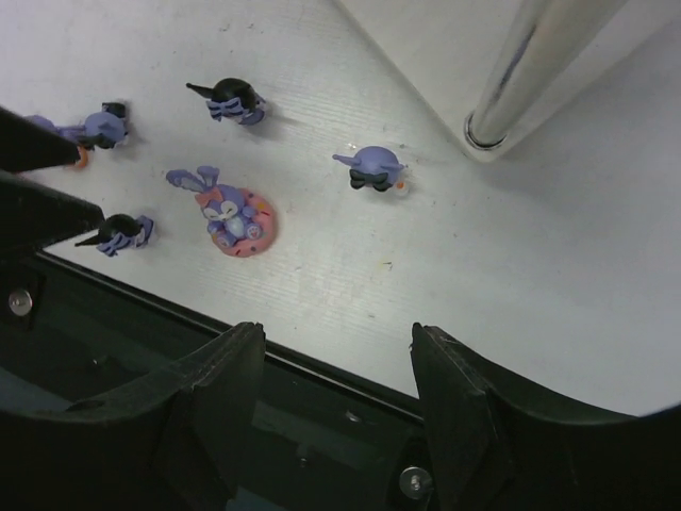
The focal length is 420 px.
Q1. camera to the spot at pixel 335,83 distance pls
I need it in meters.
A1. ~0.365 m

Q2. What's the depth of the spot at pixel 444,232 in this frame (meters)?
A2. ~0.354 m

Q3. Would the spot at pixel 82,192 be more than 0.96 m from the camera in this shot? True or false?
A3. false

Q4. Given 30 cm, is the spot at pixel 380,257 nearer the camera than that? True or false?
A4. false

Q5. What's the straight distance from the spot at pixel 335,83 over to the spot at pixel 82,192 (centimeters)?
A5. ~28.3 cm

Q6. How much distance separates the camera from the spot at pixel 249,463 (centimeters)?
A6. ~40.9 cm

